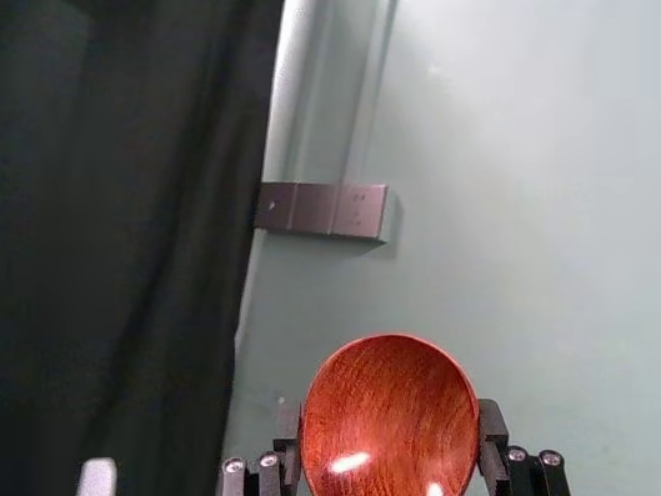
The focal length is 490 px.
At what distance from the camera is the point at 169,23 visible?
79.9 cm

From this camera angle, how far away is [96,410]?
0.788m

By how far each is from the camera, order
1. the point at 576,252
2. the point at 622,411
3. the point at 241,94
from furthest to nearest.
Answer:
the point at 241,94, the point at 576,252, the point at 622,411

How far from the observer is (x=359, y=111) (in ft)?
2.759

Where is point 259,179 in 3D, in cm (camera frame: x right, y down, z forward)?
(-12.8, -12.5, 89.6)

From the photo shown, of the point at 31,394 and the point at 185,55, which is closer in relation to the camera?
the point at 31,394

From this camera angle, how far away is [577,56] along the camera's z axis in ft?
2.155

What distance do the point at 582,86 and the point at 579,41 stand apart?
0.067 meters

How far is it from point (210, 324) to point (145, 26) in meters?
0.499

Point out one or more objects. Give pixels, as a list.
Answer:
- bowl (390, 426)

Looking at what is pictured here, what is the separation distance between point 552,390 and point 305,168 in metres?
0.538

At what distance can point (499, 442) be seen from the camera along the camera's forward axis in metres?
0.144

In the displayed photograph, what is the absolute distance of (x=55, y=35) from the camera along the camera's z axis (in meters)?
0.704

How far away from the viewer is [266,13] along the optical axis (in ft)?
2.984

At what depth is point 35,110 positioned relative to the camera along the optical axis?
696 millimetres

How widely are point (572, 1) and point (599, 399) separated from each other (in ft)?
1.776

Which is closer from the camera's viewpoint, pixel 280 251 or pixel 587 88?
pixel 587 88

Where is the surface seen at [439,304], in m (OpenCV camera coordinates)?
(0.162, 0.083, 0.726)
